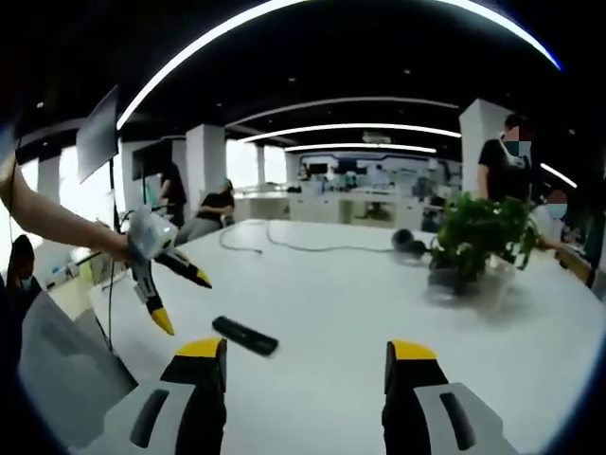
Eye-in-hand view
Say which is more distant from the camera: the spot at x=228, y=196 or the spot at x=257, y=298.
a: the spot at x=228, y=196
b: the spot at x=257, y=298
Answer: a
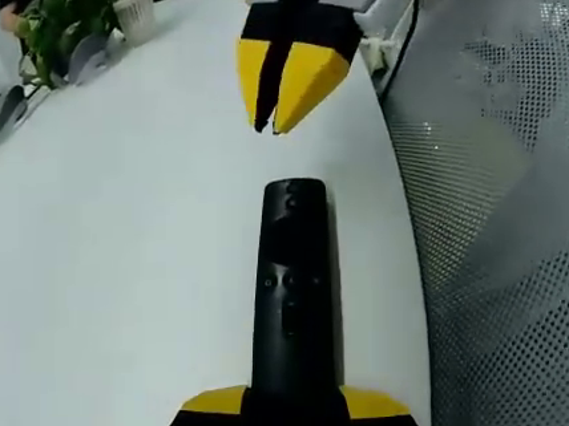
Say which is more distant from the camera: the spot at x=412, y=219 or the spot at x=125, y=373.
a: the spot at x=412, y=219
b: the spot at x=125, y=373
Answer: a
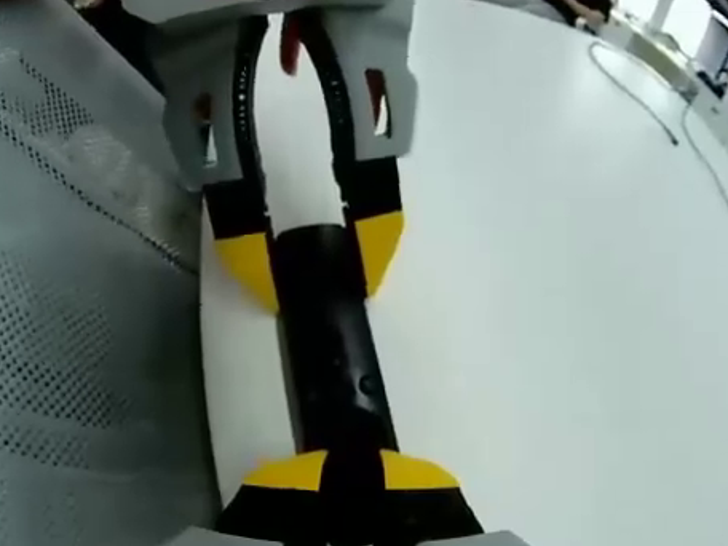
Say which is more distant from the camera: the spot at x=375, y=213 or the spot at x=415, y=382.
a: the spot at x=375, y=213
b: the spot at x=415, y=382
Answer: b
